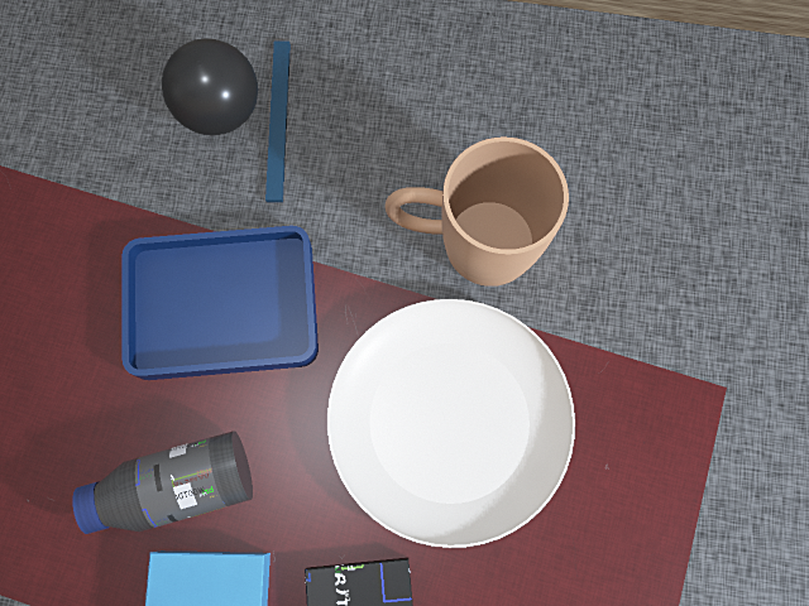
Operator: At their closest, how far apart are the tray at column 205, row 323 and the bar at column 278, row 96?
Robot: about 1.0 in
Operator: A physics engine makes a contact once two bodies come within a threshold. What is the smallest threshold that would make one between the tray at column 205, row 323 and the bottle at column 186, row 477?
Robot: about 1.7 in
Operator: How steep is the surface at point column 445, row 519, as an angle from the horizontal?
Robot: about 23°
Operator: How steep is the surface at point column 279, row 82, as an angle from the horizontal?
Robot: about 0°
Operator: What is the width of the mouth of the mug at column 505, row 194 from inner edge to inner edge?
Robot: about 2.8 in
